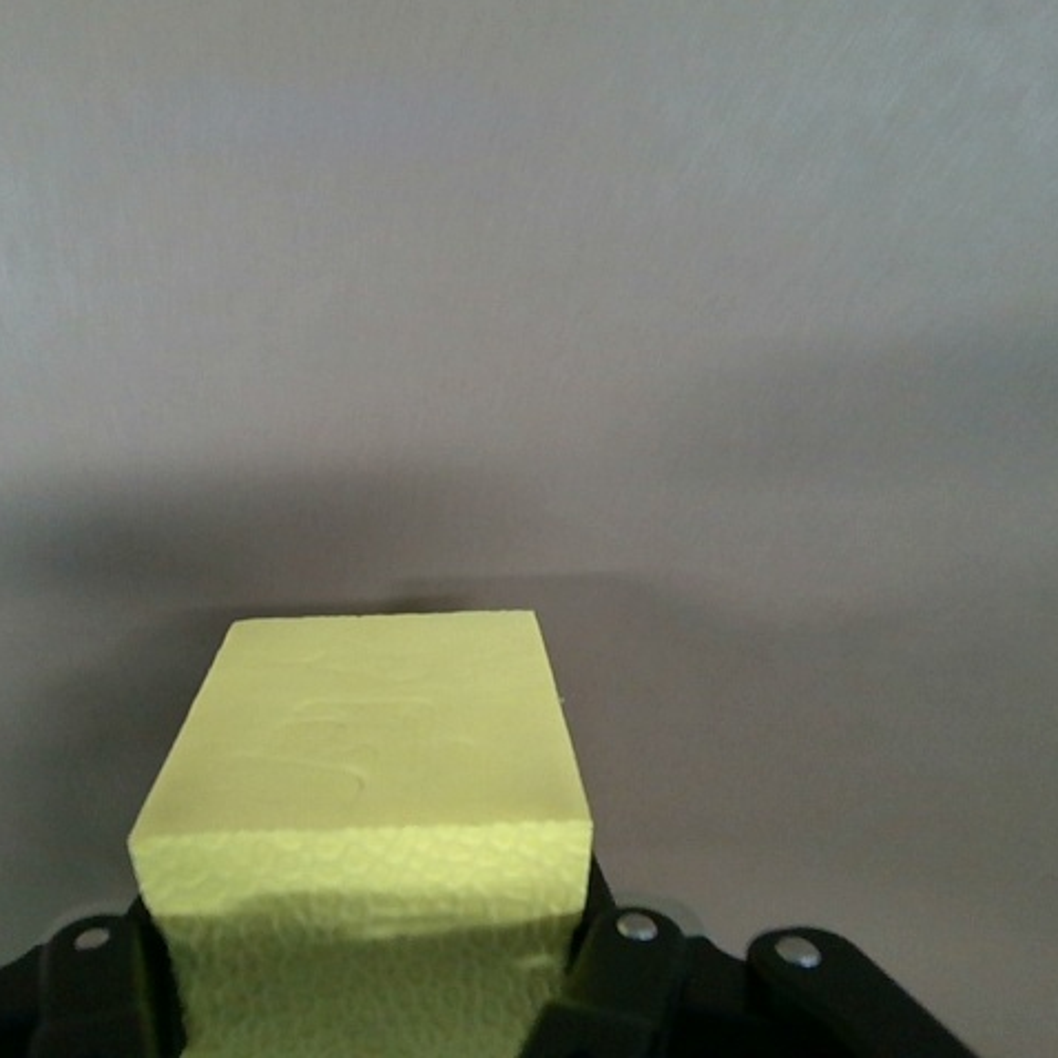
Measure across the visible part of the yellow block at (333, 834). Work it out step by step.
Actual span ≈ 5.8 cm
Opposite edges: (133, 834), (589, 834)
Apparent span = 589 - 133 = 456 px
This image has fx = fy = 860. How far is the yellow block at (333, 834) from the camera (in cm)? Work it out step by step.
Depth = focal length × actual span / apparent span = 860 × 5.8 / 456 = 10.9 cm
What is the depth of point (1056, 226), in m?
0.187
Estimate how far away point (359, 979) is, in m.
0.115
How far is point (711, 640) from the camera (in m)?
0.216
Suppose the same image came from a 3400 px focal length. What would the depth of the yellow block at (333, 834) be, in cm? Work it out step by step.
Depth = focal length × actual span / apparent span = 3400 × 5.8 / 456 = 43.2 cm
